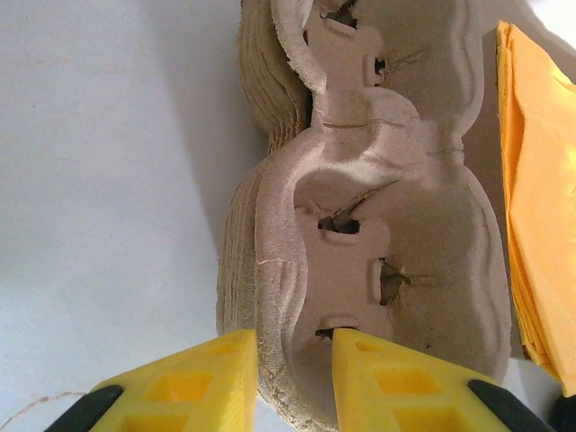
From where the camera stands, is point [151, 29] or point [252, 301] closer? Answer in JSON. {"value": "point [252, 301]"}
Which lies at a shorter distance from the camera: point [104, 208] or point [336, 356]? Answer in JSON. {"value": "point [336, 356]"}
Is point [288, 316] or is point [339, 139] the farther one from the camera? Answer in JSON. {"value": "point [339, 139]"}
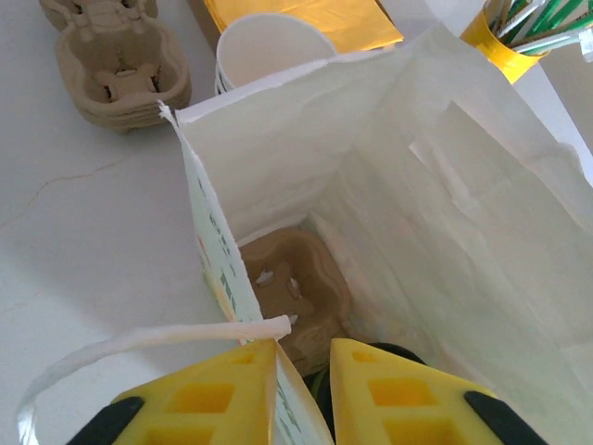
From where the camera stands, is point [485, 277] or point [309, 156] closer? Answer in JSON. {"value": "point [485, 277]"}
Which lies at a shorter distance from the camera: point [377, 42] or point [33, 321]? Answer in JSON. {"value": "point [33, 321]"}
